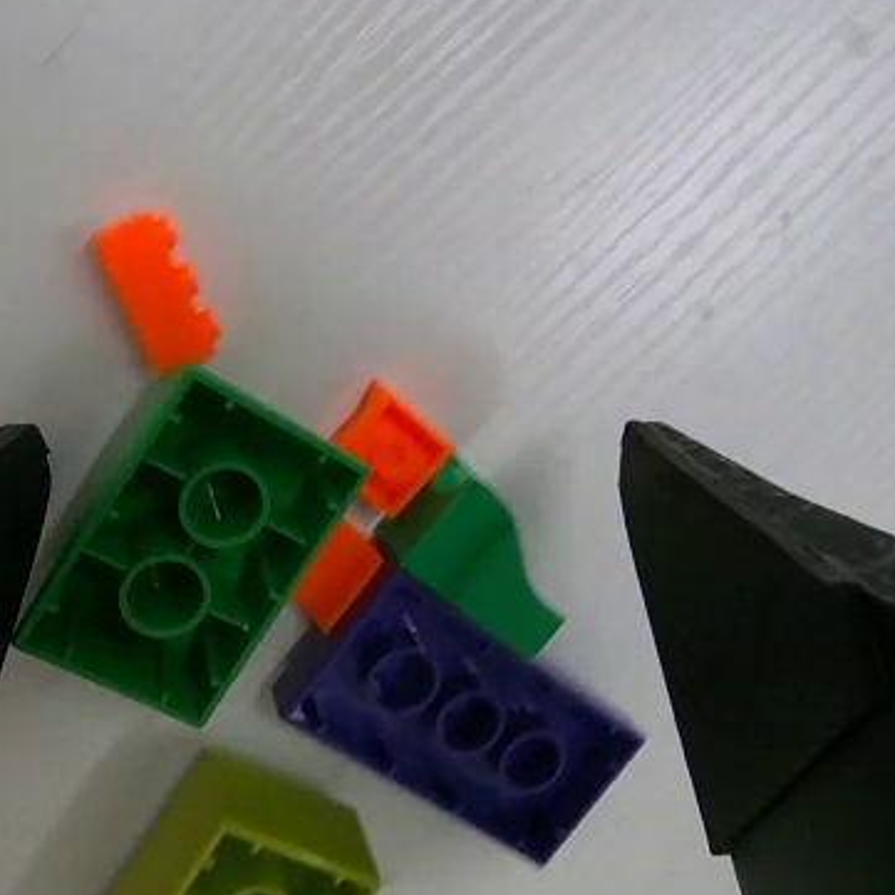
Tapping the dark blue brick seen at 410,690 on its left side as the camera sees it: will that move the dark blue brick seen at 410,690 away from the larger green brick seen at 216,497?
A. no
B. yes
B.
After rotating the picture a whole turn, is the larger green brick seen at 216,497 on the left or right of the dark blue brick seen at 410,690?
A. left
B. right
A.
